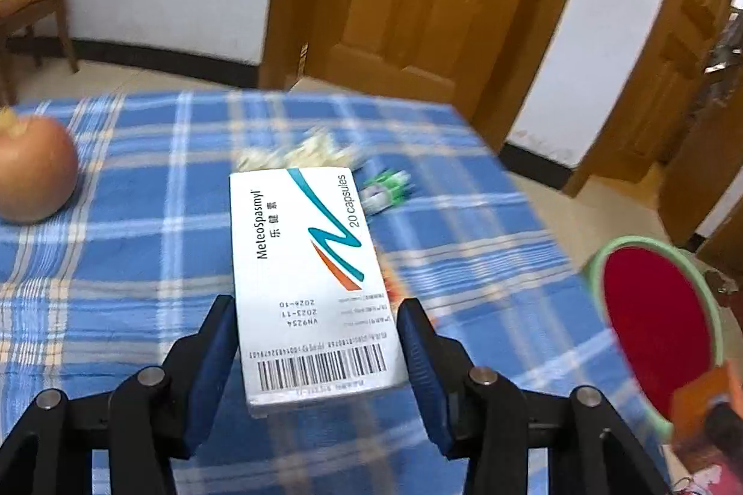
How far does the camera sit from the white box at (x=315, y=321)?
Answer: ~11 centimeters.
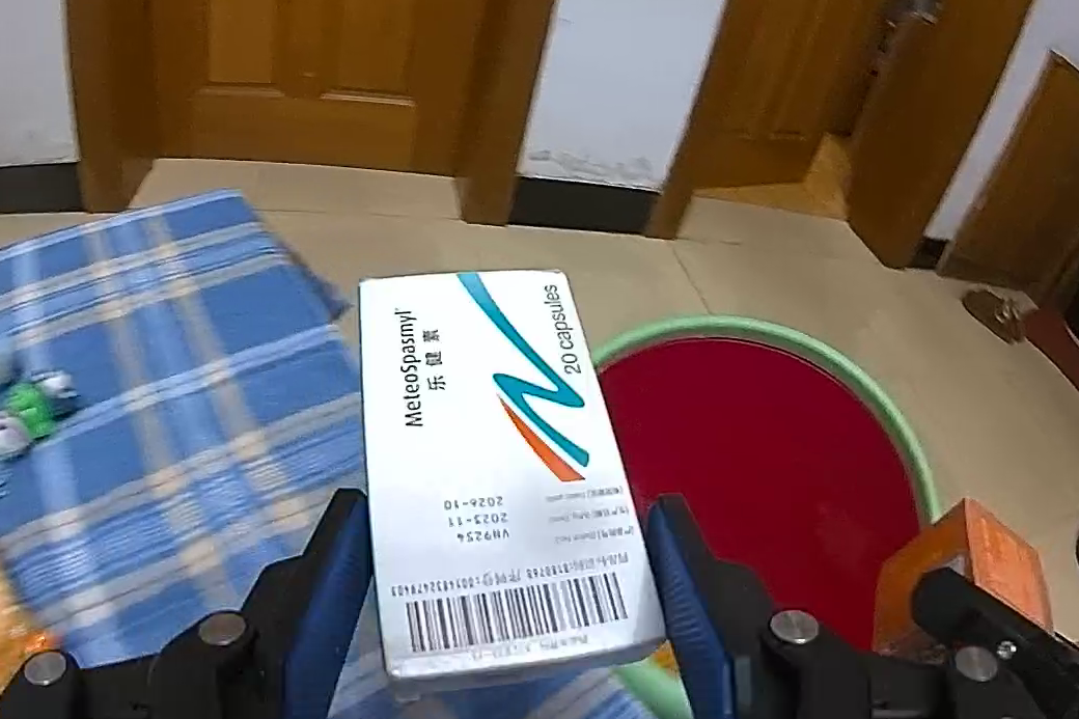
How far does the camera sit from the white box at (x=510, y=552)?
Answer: ~11 centimeters.
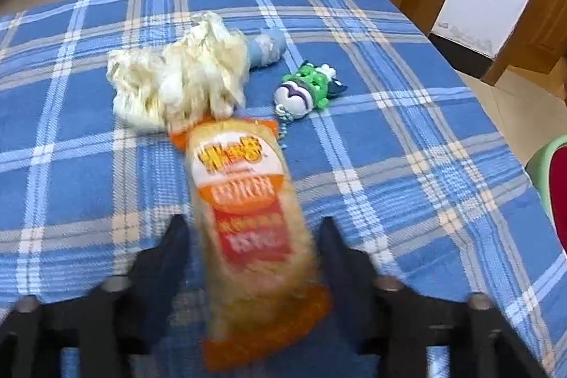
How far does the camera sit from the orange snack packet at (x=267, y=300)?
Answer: ~10 centimeters.
